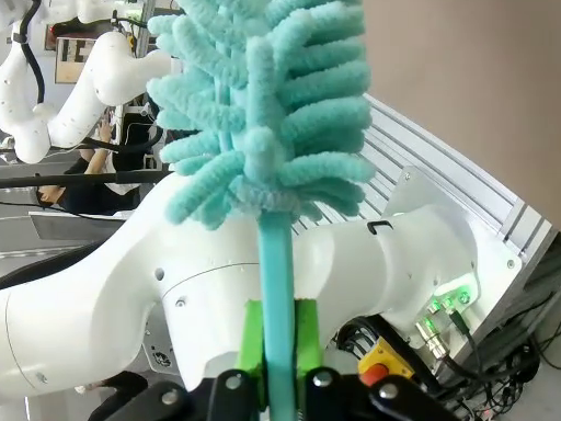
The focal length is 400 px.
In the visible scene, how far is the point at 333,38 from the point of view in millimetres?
107

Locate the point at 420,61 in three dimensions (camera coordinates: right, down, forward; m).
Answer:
(0.154, -0.164, 0.395)

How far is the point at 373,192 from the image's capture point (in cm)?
66.8

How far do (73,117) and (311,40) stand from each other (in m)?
1.035

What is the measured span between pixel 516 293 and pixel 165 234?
45.3 cm

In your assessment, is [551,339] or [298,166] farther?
[551,339]

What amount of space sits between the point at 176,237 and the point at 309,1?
0.253 m

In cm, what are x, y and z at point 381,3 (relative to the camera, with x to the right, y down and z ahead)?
(12.6, -25.6, 43.2)

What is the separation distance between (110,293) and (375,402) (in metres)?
0.267

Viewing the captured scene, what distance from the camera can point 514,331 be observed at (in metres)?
0.891

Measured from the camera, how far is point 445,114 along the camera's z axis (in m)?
0.375

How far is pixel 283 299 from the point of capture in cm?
11.6

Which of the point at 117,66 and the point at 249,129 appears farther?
the point at 117,66

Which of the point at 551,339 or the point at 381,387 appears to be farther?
the point at 551,339

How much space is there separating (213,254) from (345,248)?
0.136 metres

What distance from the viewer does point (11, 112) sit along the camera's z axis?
0.888m

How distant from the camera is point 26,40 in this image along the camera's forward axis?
0.830 metres

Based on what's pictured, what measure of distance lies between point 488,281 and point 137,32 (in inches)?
93.89

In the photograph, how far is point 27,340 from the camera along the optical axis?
275mm

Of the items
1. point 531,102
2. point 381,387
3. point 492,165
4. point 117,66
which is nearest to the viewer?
point 381,387

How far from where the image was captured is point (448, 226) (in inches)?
19.19

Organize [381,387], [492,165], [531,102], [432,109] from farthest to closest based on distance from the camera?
[432,109]
[492,165]
[531,102]
[381,387]

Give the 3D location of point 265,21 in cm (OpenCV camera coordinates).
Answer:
(-0.4, -5.6, 10.8)
